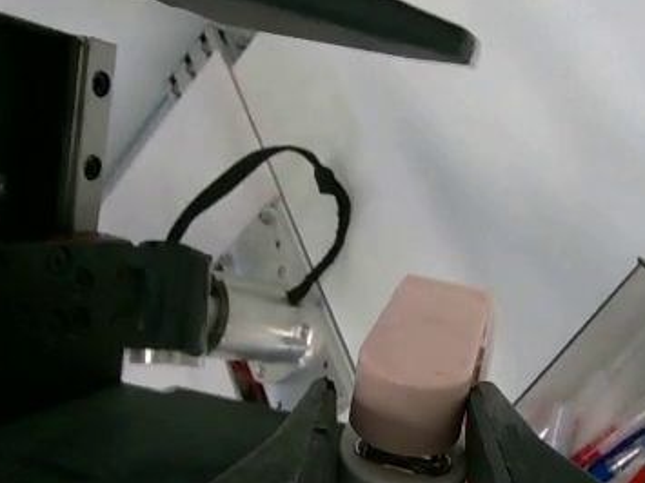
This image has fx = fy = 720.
Q1. Test: the pale pink eraser at pixel column 426, row 351 width greater than 0.9 centimetres? Return a boolean.
A1. True

Q2. I want to know how far the pale pink eraser at pixel column 426, row 351 is from the camera. In centimetres, please. Use a full sentence.
A2. Along the camera's viewing axis, the pale pink eraser at pixel column 426, row 351 is 13.6 centimetres out.

